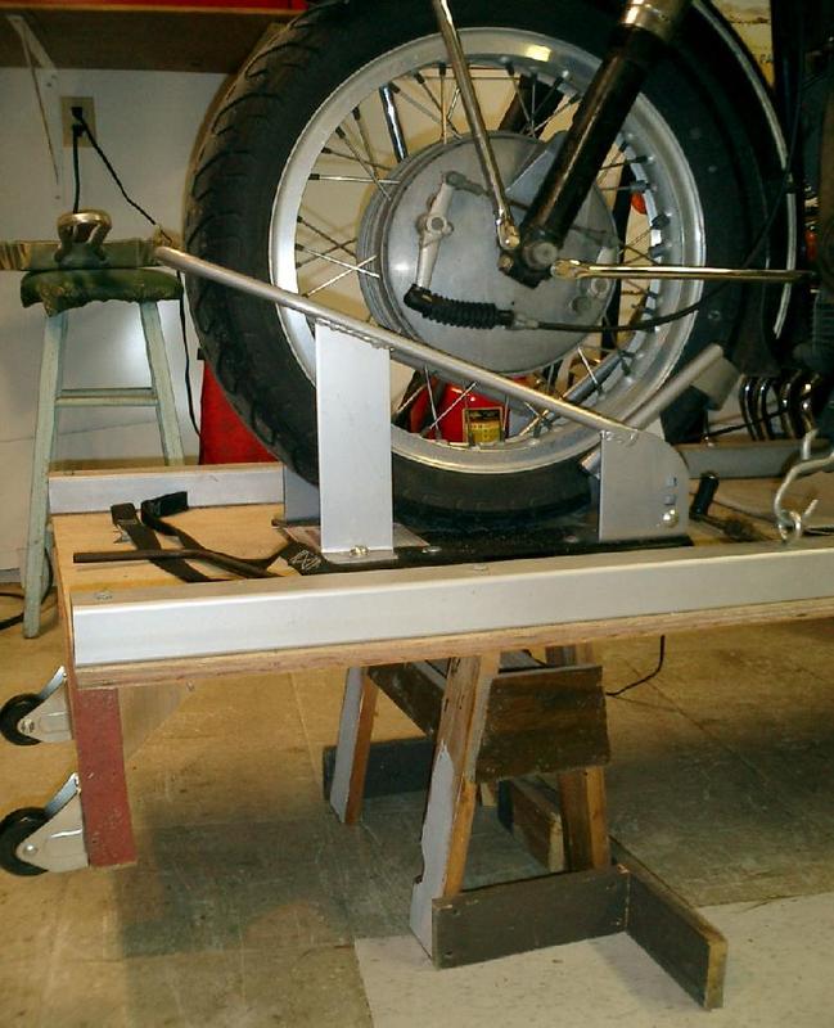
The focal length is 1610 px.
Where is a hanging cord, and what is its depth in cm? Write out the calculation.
Position in the image: (95, 145)
Edge pixels: (75, 107), (198, 438)
Span in pixels = √((198 − 75)² + (438 − 107)²) = 353 px
Real span ≈ 76.0 cm
Distance from the camera = focal length × real span / span in pixels = 1610 × 76.0 / 353 = 346.6 cm
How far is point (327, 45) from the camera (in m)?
1.848
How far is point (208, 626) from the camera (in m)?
1.682
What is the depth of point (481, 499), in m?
1.974
